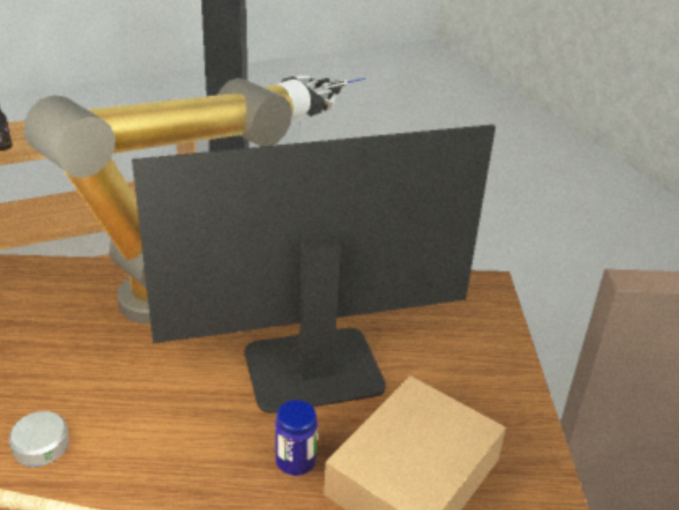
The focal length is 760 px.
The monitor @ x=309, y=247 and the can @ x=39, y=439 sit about 19.5 in from each other.
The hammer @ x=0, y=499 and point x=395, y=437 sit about 22.2 in from each other.
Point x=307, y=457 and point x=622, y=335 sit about 32.9 in from each other.
